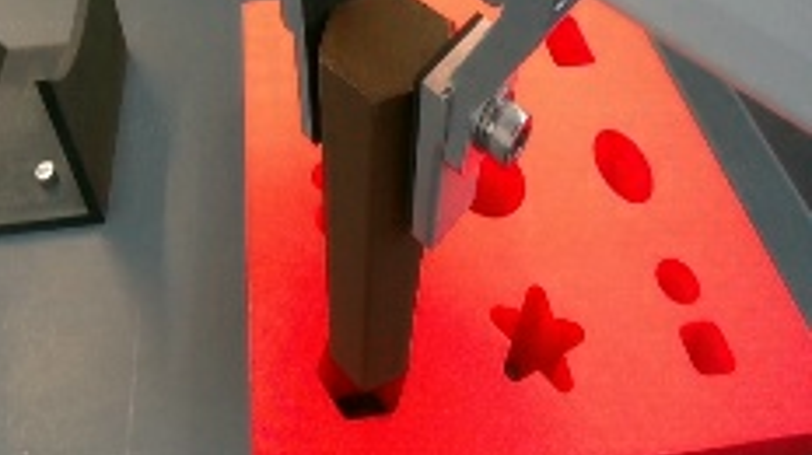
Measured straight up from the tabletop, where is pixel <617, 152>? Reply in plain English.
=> It's 41 mm up.
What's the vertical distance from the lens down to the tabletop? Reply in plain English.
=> The camera is at 236 mm.
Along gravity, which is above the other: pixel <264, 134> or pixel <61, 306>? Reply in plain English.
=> It's pixel <264, 134>.
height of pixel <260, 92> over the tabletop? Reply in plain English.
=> It's 49 mm up.
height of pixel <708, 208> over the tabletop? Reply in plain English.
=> Its height is 50 mm.
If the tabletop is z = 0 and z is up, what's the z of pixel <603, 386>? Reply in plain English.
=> Its height is 49 mm.
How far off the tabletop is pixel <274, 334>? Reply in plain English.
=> It's 49 mm up.
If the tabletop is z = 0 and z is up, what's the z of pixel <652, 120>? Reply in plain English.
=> It's 50 mm up.
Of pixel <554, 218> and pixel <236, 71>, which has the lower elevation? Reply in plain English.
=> Pixel <236, 71> is lower.
